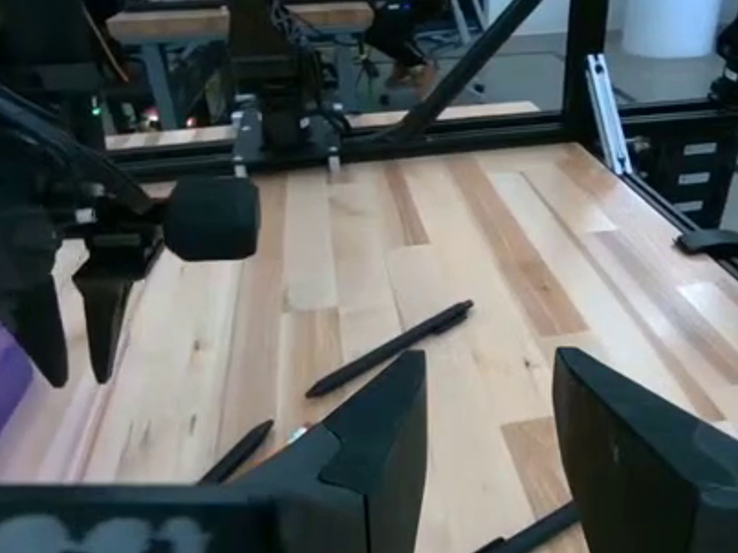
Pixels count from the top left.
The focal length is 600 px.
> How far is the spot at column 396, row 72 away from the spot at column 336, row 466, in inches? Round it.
~132 inches
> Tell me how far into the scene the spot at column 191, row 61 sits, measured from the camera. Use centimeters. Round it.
~231 centimeters
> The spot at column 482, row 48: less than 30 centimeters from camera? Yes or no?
no
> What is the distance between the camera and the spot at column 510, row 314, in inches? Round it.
~17 inches
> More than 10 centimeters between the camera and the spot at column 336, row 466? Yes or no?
no
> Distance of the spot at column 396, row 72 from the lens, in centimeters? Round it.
~322 centimeters
